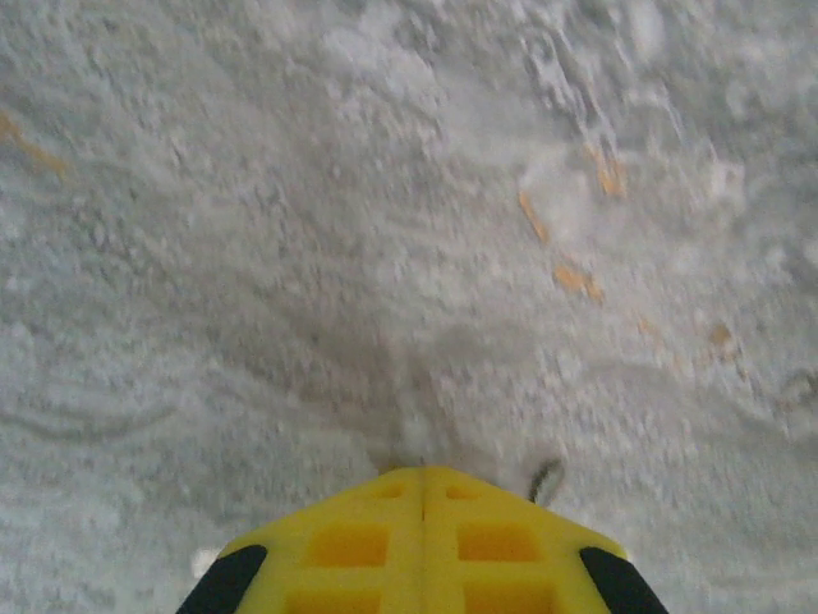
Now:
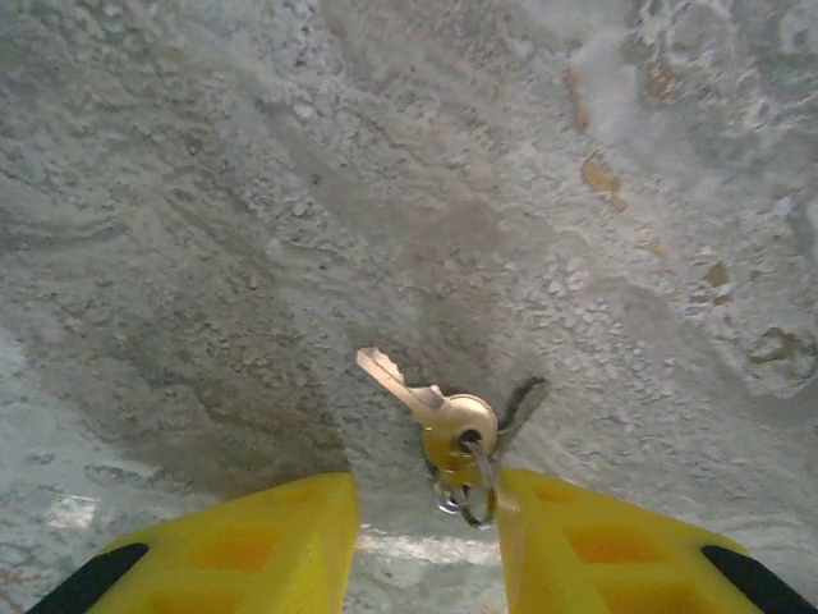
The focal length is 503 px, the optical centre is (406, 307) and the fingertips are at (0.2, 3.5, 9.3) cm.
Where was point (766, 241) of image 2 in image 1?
[765, 293]
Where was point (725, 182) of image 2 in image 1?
[704, 249]
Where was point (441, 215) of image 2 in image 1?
[428, 342]
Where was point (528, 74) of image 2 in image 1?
[482, 208]
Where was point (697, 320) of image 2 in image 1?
[707, 381]
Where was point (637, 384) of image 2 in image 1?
[656, 451]
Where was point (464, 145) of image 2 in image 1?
[436, 279]
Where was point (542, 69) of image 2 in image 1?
[495, 201]
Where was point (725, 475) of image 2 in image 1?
[781, 524]
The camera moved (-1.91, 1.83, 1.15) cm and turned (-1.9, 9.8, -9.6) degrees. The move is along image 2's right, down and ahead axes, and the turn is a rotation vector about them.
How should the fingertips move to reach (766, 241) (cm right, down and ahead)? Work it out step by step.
Match in image 1: (765, 293)
Lens distortion: small
Corrected for the turn = (765, 293) rotated by (1.9, -9.8, 9.6) degrees = (647, 326)
Disparity in x = 647 - 766 = -119 px
Pixels from centre = 647 - 406 = 241 px
Depth = (focal length * move right - pixels from centre * move ahead) / disparity = (503 * (-1.91) - 241 * 1.15) / (-119) = (-960.73 - 277.15) / (-119) = -1237.88 / (-119) = 10.4 cm
Right of the camera = (x - centre x) * depth / focal length = (766 - 406) * 10.4 / 503 = 7.4 cm
Down from the camera = (y - centre y) * depth / focal length = (241 - 307) * 10.4 / 503 = -1.4 cm
Offset = (right, down, depth) - fingertips = (7.4, -1.4, 10.4) - (0.2, 3.5, 9.3) = (7.2, -4.9, 1.1) cm
If I closed now, would that point be between the fingertips? no
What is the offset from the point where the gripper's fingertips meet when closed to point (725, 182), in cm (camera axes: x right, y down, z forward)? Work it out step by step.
Match in image 1: (704, 249)
Lens distortion: small
Corrected for the turn = (704, 249) rotated by (1.9, -9.8, 9.6) degrees = (605, 277)
Disparity in x = 605 - 725 = -120 px
Pixels from centre = 605 - 406 = 199 px
Depth = (focal length * move right - pixels from centre * move ahead) / disparity = (503 * (-1.91) - 199 * 1.15) / (-120) = (-960.73 - 228.85) / (-120) = -1189.58 / (-120) = 9.9 cm
Right of the camera = (x - centre x) * depth / focal length = (725 - 406) * 9.9 / 503 = 6.3 cm
Down from the camera = (y - centre y) * depth / focal length = (182 - 307) * 9.9 / 503 = -2.5 cm
Offset = (right, down, depth) - fingertips = (6.3, -2.5, 9.9) - (0.2, 3.5, 9.3) = (6.1, -6.0, 0.6) cm
If I closed now, would that point be between the fingertips? no
